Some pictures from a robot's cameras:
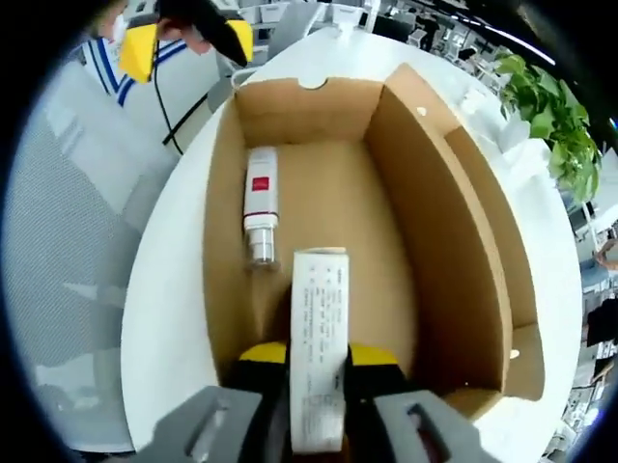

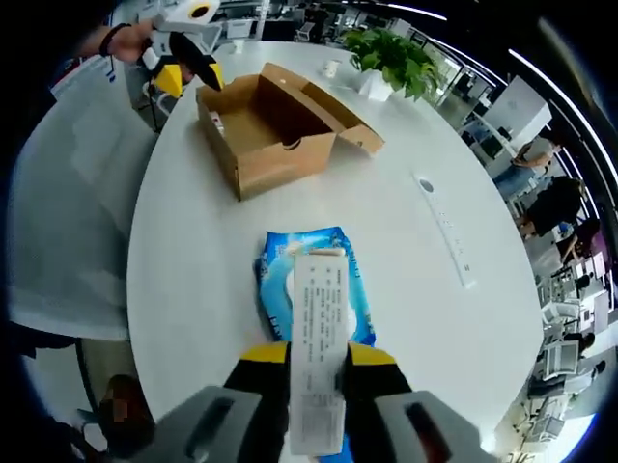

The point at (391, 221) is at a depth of 13.5 inches.
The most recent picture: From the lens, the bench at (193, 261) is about 9.1 inches away.
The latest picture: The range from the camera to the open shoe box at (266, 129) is 14.2 inches.
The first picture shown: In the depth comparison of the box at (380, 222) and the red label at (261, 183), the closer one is the red label.
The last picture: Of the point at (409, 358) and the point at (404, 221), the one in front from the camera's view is the point at (409, 358).
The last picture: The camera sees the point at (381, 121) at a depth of 20.1 inches.
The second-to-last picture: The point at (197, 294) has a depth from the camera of 6.2 inches.
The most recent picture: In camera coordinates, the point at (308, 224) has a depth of 11.7 inches.
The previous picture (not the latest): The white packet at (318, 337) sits 3.4 inches from the camera.
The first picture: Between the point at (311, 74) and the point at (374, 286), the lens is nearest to the point at (374, 286).
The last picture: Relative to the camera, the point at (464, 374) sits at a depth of 10.0 inches.
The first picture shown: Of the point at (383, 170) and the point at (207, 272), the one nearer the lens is the point at (207, 272).
